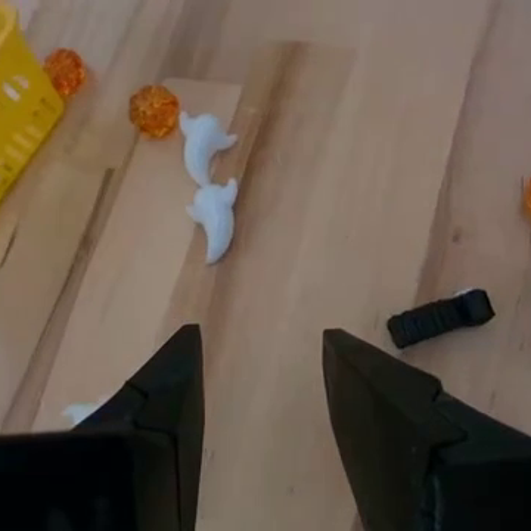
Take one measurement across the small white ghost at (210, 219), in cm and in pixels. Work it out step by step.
Physical size ≈ 1.9 cm
Edge pixels: (191, 218), (234, 222)
Size in pixels = √((234 − 191)² + (222 − 218)²) = 43 px
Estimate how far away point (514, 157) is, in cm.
17.6
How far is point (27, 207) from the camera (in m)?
0.231
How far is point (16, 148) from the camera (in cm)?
22.4
